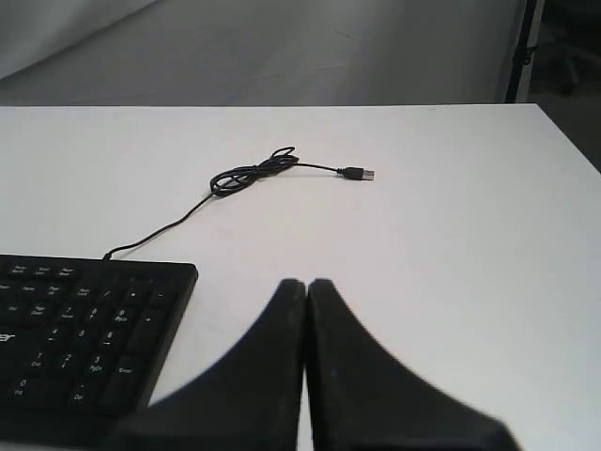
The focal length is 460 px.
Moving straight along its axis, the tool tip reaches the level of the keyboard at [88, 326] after 15.2 cm.
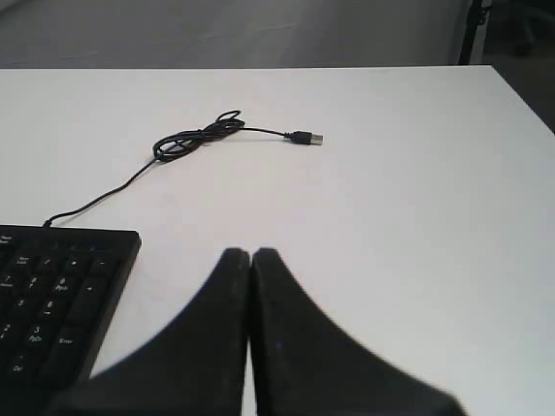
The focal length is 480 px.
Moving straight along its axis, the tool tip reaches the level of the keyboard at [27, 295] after 15.4 cm.
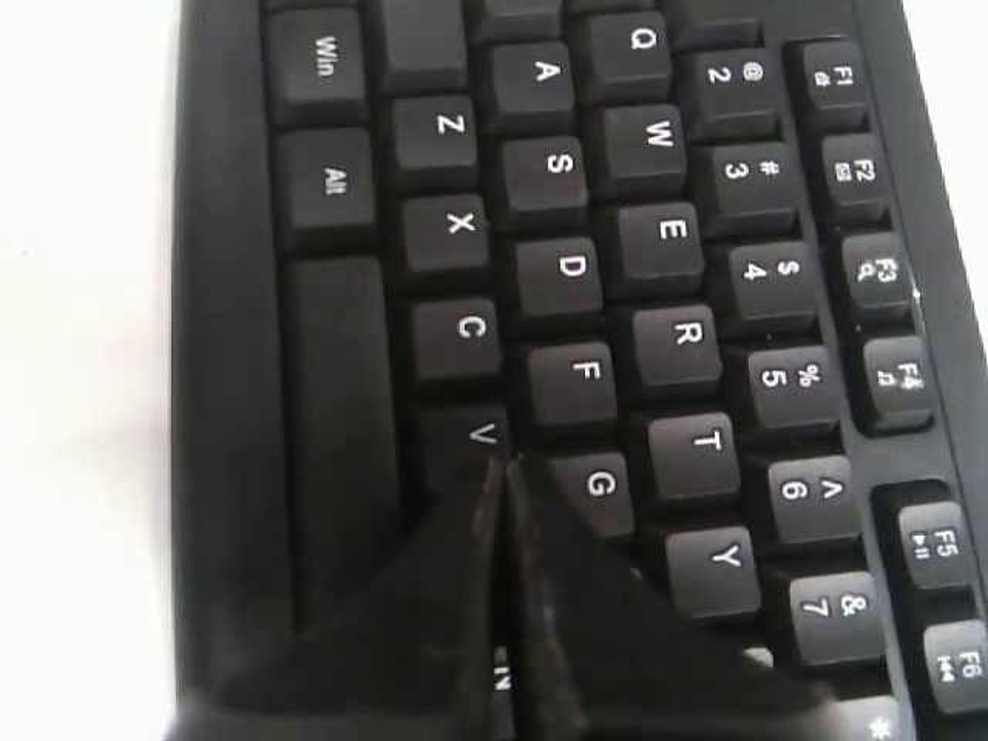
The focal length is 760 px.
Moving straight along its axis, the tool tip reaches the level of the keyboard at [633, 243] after 3.2 cm.
